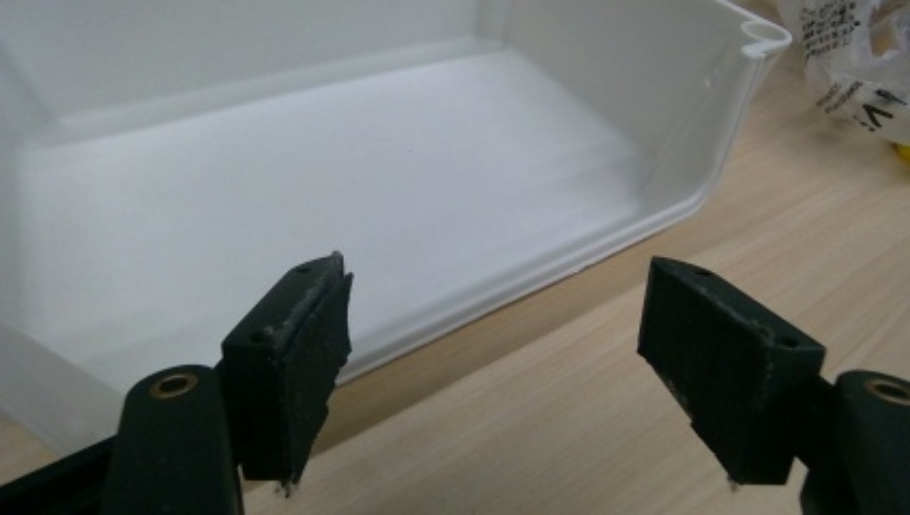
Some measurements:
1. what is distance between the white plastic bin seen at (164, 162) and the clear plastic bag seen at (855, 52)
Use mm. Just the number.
353
